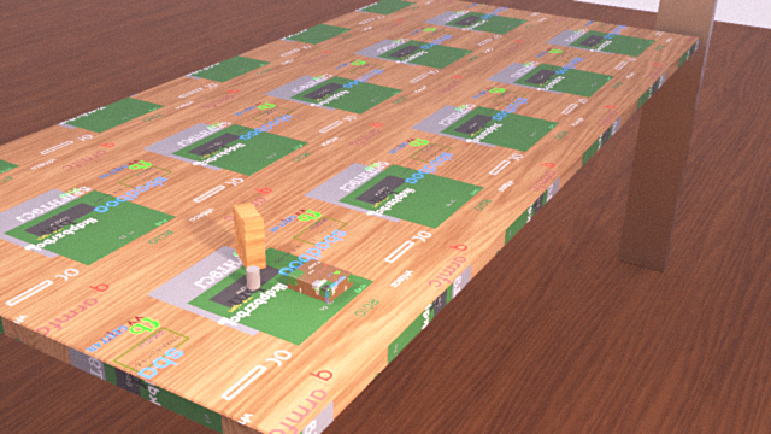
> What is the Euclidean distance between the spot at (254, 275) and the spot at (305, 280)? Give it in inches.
2.5
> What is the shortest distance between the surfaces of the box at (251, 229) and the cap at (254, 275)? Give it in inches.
1.1
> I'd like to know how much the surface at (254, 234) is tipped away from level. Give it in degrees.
90
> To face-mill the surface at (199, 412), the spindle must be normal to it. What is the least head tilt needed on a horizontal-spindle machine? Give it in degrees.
0
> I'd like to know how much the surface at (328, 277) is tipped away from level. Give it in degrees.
0
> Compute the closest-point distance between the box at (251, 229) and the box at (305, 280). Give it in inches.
2.1
